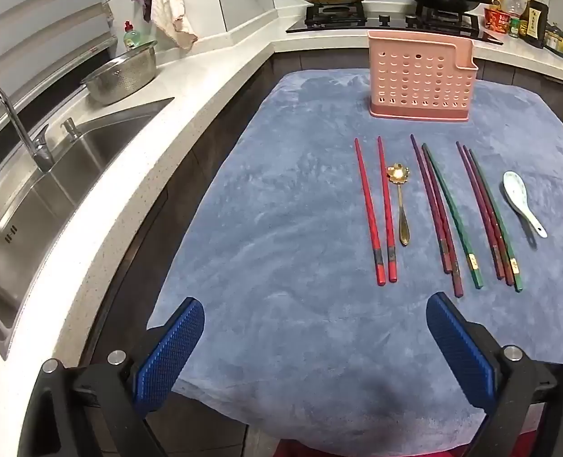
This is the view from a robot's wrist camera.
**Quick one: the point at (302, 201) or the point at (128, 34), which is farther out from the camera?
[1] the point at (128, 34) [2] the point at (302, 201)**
1

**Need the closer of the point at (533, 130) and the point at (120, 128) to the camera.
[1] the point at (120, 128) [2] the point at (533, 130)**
2

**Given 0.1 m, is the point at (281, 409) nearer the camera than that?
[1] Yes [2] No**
2

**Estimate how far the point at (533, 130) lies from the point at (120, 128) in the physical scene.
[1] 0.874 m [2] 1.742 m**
1

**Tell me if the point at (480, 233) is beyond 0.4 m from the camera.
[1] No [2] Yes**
1

